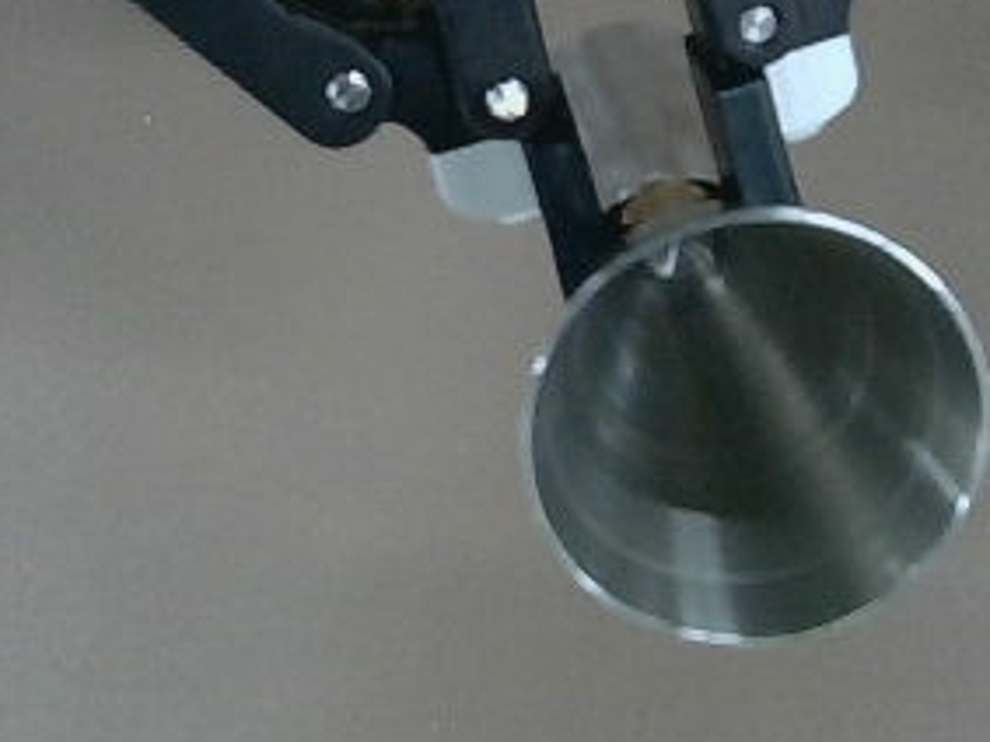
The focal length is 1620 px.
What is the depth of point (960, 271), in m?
0.356
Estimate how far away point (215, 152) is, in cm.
37.7
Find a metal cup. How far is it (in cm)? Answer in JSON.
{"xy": [764, 397], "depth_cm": 19.9}
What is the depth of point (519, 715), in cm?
37.0
